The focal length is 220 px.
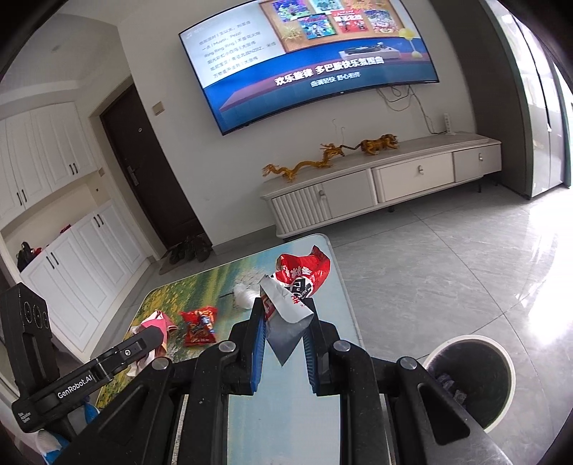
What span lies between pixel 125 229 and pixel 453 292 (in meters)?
2.801

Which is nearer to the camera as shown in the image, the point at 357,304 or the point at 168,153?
the point at 357,304

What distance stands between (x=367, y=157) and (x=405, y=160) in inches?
8.81

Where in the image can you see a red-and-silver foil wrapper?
(295, 289)

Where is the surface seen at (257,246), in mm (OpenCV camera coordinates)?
(-183, -18, 1583)

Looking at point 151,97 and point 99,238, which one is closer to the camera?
point 151,97

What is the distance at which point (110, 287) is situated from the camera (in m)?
1.642

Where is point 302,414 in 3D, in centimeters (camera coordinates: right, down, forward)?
(2.2, 19.5, 20.5)

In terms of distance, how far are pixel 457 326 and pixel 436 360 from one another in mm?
373

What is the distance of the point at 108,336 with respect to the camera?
1.367m

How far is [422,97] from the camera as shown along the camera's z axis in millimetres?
1031

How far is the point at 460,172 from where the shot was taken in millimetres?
1031

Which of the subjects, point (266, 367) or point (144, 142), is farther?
point (144, 142)

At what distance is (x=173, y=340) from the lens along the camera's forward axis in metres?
0.393

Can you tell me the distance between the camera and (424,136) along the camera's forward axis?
47.23 inches

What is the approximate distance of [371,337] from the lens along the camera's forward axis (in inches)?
27.96

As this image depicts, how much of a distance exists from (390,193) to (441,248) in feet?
1.467

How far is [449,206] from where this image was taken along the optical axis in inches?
44.19

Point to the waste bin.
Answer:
(468, 378)
